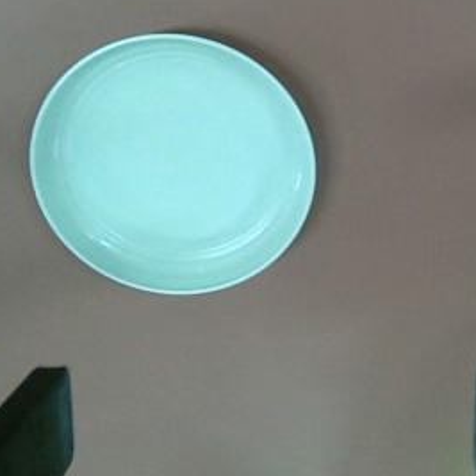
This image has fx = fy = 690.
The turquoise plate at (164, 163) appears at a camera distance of 50.0 centimeters.
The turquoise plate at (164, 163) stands 1.9 centimeters high.
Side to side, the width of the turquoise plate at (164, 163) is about 19.8 centimeters.
